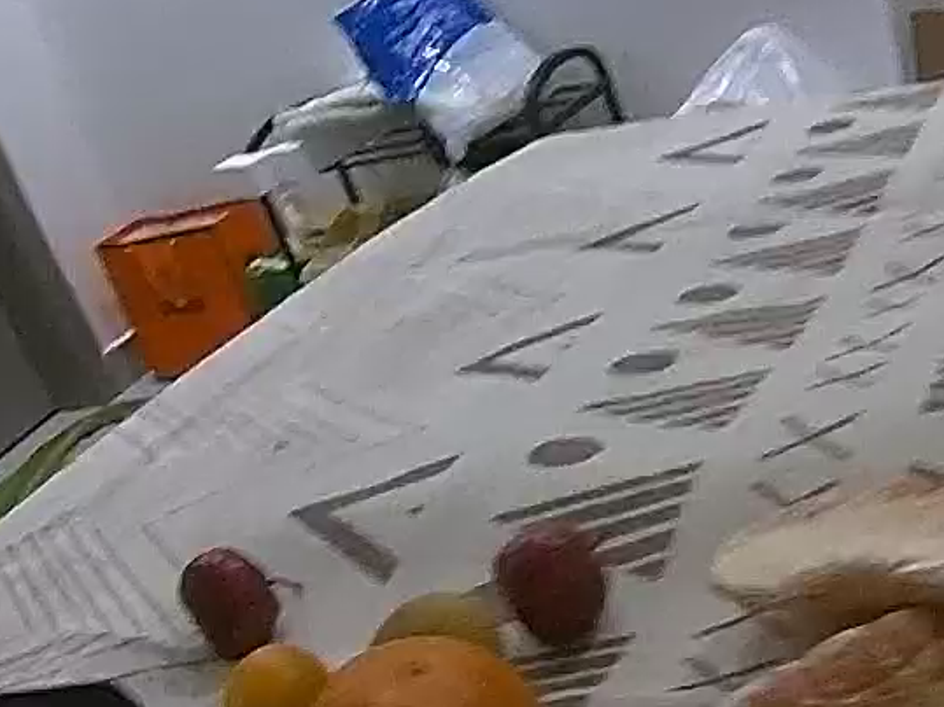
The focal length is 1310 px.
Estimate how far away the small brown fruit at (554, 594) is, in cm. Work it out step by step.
True size ≈ 2.5 cm
Opposite edges: (535, 525), (569, 644)
Apparent size = √((569 − 535)² + (644 − 525)²) = 124 px
Depth = focal length × true size ÷ apparent size = 1310 × 2.5 ÷ 124 = 26.4 cm
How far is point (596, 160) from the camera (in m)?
0.55
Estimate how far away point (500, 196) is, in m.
0.55
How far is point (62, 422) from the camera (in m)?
2.74
